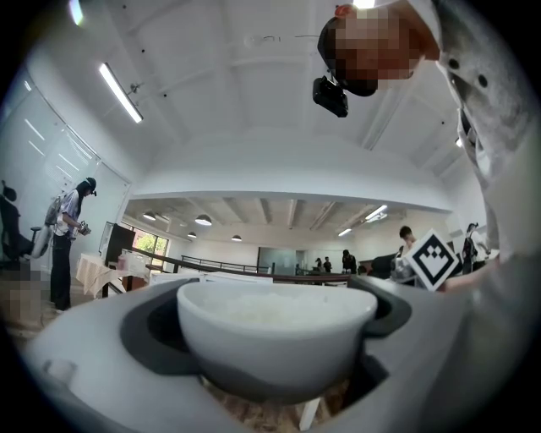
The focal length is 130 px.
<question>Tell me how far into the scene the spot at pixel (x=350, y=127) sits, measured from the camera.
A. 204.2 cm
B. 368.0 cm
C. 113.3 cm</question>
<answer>A</answer>
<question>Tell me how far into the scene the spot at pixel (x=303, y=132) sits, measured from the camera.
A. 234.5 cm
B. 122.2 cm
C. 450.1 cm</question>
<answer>A</answer>
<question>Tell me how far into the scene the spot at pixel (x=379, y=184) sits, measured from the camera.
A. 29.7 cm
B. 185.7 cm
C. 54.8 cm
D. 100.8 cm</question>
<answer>B</answer>
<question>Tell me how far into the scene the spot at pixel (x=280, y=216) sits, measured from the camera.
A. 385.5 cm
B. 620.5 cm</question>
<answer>B</answer>
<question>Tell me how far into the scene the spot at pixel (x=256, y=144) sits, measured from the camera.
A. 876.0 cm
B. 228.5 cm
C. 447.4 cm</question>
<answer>B</answer>
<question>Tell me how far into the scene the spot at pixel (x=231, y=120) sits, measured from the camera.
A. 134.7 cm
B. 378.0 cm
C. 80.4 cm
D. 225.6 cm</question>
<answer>D</answer>
